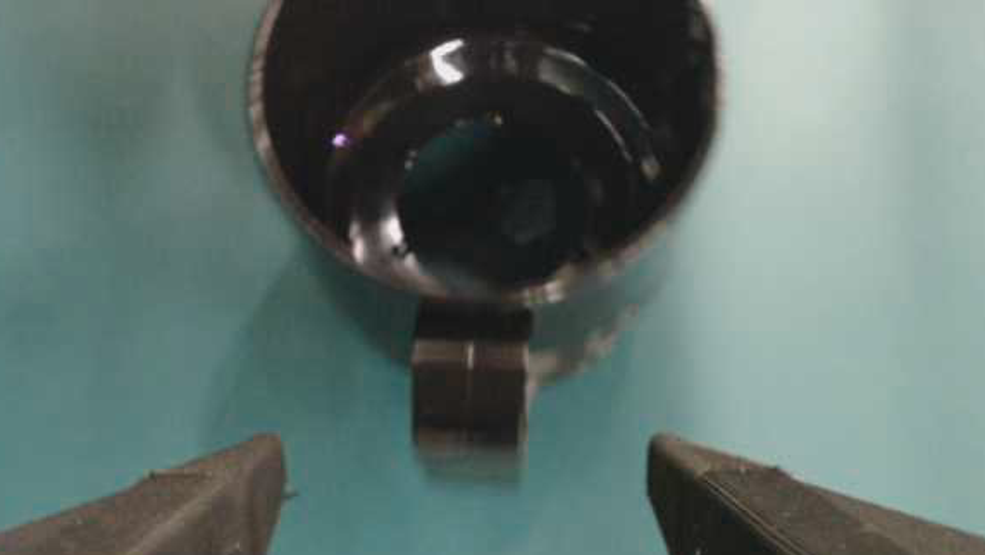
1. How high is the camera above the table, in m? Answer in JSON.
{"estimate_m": 0.214}
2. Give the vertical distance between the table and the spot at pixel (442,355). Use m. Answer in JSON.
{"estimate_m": 0.064}
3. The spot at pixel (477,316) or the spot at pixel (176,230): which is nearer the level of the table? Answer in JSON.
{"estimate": "spot at pixel (176,230)"}
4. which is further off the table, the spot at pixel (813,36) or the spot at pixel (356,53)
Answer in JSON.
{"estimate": "spot at pixel (356,53)"}
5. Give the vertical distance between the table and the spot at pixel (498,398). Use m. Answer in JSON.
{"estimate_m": 0.064}
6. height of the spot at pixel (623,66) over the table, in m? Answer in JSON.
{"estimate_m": 0.019}
